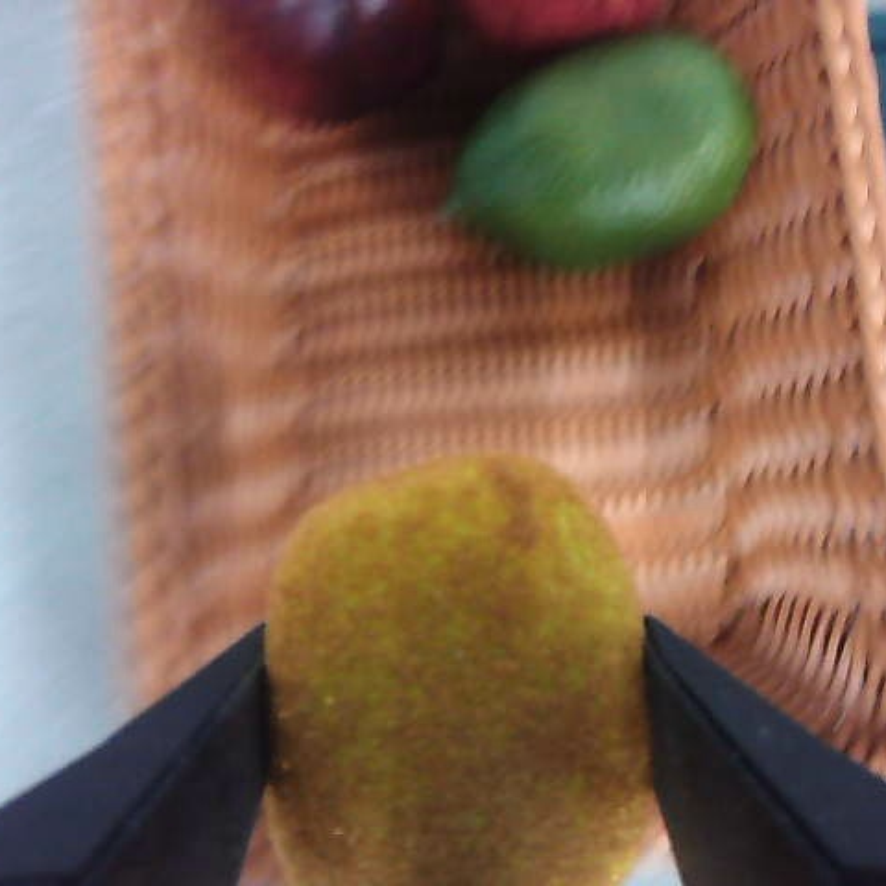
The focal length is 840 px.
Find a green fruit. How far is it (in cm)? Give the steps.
Position in the image: (608, 150)
Endpoints: (468, 226), (746, 88)
Span in the image = sqrt((746 - 468)^2 + (226 - 88)^2) = 310 px
True span ≈ 8.3 cm
Depth = focal length * true span / span in the image = 840 * 8.3 / 310 = 22.5 cm
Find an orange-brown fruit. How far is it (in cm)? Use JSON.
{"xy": [460, 670], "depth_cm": 10.2}
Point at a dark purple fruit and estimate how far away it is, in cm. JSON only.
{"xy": [333, 41], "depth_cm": 22.5}
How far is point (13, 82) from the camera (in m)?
0.284
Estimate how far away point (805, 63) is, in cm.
22.5
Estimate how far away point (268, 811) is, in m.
0.109
